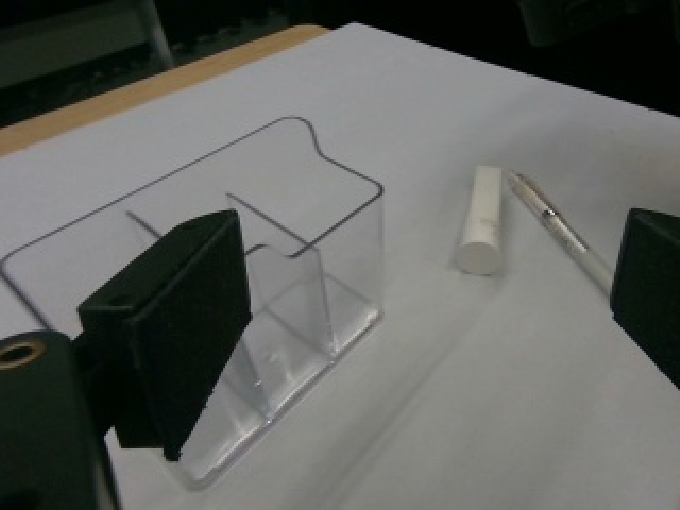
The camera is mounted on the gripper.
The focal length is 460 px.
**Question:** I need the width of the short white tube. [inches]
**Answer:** 0.8 inches

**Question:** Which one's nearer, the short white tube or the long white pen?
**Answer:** The short white tube

